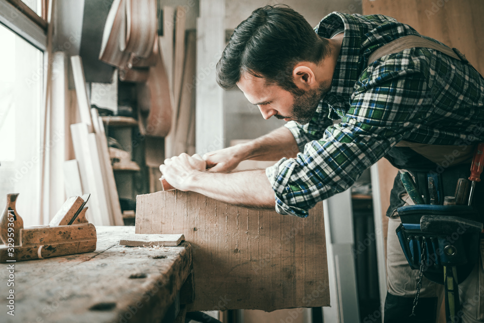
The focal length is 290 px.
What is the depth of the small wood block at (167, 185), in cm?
108.1
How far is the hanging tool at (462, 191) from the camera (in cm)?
95.5
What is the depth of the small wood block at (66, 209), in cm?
90.8
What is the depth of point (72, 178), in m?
1.882
